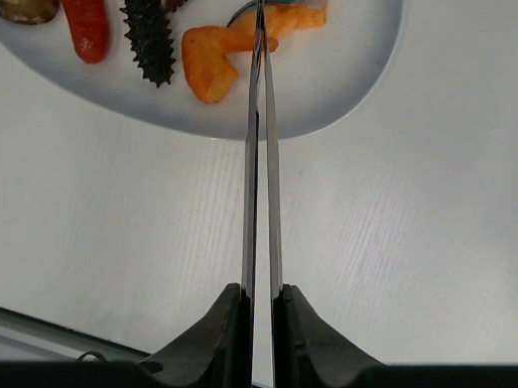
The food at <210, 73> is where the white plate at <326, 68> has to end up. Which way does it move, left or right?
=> left
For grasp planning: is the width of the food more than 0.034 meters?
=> yes
